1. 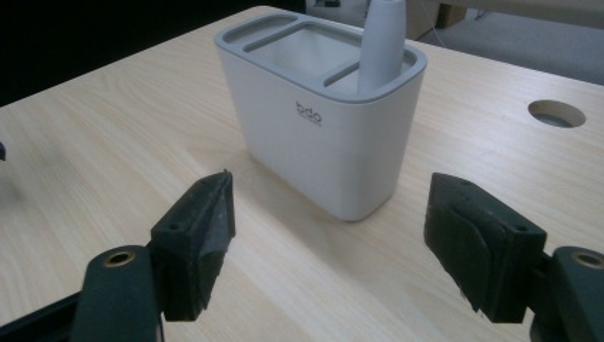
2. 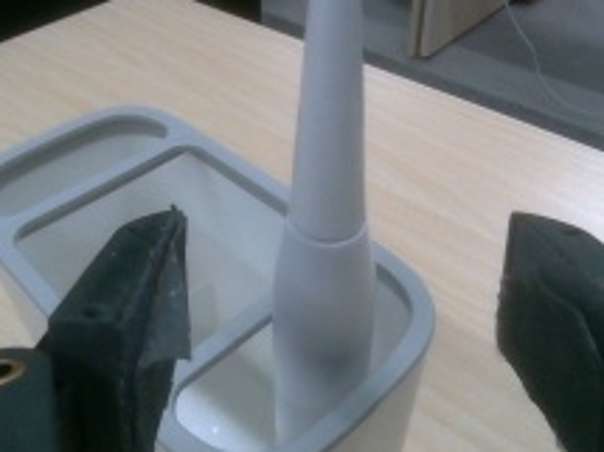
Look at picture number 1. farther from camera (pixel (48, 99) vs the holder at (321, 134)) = pixel (48, 99)
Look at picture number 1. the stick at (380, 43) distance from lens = 161 millimeters
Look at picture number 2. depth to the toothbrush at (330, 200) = 115 millimeters
